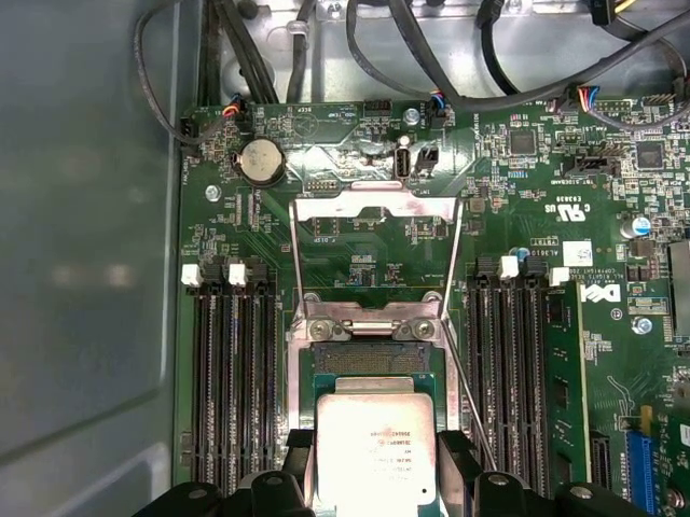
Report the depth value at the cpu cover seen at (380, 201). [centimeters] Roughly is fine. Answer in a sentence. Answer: The depth of the cpu cover seen at (380, 201) is 15 cm.
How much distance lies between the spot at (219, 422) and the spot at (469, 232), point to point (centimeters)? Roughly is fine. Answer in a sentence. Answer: As the crow flies, the spot at (219, 422) to the spot at (469, 232) is 14 cm.
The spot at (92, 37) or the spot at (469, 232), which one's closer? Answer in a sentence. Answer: Between the spot at (92, 37) and the spot at (469, 232), the nearer to the camera turns out to be the spot at (92, 37).
